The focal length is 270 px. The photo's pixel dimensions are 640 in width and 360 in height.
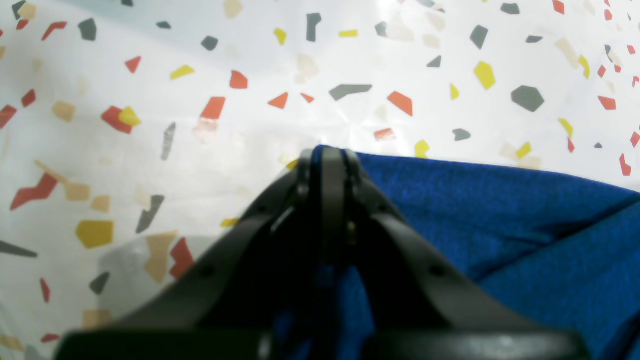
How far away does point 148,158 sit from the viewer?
0.11 metres

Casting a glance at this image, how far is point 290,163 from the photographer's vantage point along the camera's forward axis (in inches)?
4.72

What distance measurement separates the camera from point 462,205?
0.383 feet

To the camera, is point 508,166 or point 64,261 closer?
point 64,261

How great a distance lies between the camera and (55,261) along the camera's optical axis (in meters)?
0.10

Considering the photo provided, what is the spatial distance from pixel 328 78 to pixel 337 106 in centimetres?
1.4

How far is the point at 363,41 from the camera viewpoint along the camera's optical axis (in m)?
0.13

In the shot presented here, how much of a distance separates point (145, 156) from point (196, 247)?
1.69 inches

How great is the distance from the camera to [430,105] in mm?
135

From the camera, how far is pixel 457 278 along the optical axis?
6.2cm

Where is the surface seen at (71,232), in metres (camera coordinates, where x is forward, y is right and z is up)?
(0.106, -0.100, -0.020)

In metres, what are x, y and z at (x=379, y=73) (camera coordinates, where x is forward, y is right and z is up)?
(0.133, 0.027, 0.053)

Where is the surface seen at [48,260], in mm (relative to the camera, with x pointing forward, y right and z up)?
(103, -106, -30)

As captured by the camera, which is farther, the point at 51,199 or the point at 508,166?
the point at 508,166

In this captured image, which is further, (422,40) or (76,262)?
(422,40)

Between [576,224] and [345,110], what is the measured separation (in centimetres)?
12.1

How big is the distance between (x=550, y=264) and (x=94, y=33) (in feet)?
0.73

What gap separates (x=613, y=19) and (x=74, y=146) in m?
0.29

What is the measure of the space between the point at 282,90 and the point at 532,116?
0.13m

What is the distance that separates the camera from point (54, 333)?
0.10 meters

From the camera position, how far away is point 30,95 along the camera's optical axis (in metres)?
0.11
